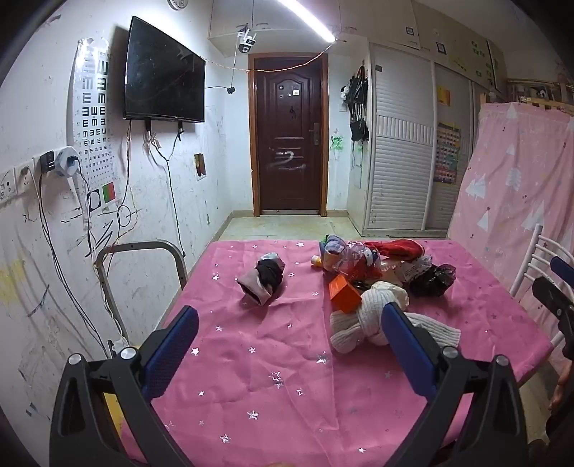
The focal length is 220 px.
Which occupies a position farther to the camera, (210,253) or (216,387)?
(210,253)

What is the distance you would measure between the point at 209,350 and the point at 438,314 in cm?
29.6

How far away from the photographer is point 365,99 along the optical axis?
1602mm

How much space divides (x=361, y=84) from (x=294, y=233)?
1625mm

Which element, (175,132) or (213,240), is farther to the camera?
(213,240)

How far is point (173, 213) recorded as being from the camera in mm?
1254

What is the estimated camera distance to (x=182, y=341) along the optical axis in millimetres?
89

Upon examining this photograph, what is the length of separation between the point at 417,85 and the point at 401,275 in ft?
7.363

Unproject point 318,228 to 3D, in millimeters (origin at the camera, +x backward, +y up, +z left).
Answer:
(-2359, 180, -325)

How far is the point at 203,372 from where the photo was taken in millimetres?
183

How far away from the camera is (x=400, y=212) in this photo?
6.710 ft

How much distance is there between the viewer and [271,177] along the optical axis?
2.554 metres

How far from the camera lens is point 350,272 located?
0.274 meters

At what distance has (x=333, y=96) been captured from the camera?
2.043m

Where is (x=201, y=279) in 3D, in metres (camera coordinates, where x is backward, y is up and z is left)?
(-0.324, -0.054, 0.136)

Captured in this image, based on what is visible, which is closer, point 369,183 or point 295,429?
point 295,429

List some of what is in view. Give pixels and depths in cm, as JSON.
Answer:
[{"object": "black bag", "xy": [433, 281], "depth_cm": 26.5}, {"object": "dark brown door", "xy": [290, 136], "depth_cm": 233.3}]

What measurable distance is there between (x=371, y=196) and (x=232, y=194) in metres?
1.616
